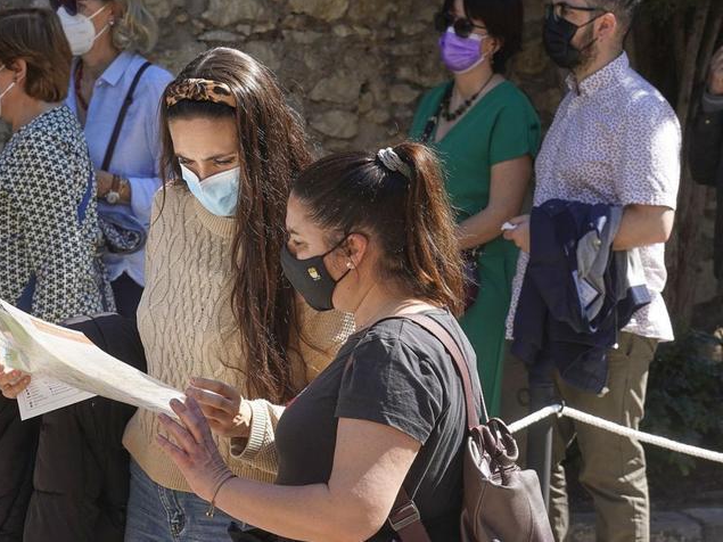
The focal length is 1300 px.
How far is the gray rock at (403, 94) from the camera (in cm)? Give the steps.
Opposite edges: (389, 90), (421, 93)
Actual span ≈ 13.0 cm
Span in pixels = √((421 - 389)² + (93 - 90)²) = 32 px
Distance = focal length × actual span / span in pixels = 1300 × 13.0 / 32 = 528.1 cm
